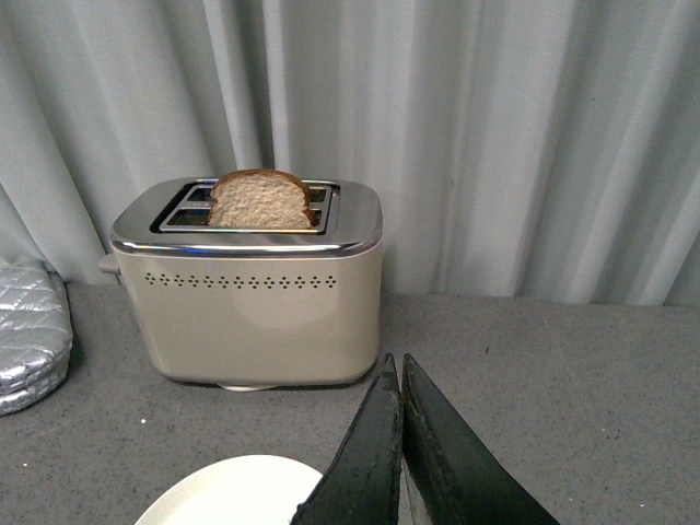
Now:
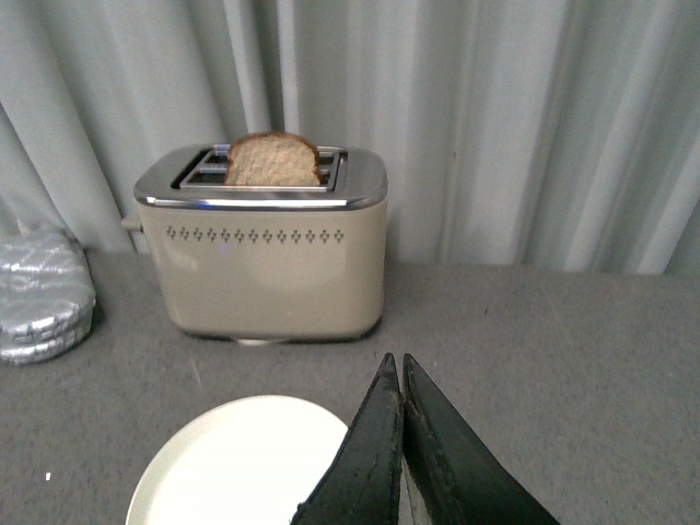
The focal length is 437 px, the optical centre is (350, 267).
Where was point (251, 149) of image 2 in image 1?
[236, 188]
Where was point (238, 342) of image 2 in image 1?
[225, 389]
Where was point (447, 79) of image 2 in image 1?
[444, 107]
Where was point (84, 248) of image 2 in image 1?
[65, 281]
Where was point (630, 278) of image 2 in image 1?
[636, 311]
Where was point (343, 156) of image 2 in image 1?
[336, 191]
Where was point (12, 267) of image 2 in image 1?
out of view
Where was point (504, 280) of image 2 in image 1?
[505, 314]
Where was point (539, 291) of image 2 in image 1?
[542, 326]
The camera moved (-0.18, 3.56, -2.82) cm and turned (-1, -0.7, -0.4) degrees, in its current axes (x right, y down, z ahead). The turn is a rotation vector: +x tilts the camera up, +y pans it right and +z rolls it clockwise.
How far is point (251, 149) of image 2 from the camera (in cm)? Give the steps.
In image 1: (236, 188)
Lens distortion: small
Without the rotation = (236, 188) rotated by (1, 0.7, 0.4) degrees = (242, 180)
Parallax in y = 180 - 149 = 31 px
Pixels from centre = 180 - 267 = -87 px
Depth = (focal length * move down - pixels from centre * move ahead) / parallax = (437 * 3.56 - (-87) * (-2.82)) / 31 = (1555.72 - 245.34) / 31 = 1310.38 / 31 = 42.3 cm
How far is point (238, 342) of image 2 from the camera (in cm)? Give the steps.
In image 1: (225, 389)
Lens distortion: small
Without the rotation = (225, 389) rotated by (1, 0.7, 0.4) degrees = (231, 380)
Parallax in y = 380 - 342 = 38 px
Pixels from centre = 380 - 267 = 113 px
Depth = (focal length * move down - pixels from centre * move ahead) / parallax = (437 * 3.56 - 113 * (-2.82)) / 38 = (1555.72 - (-318.66)) / 38 = 1874.38 / 38 = 49.3 cm
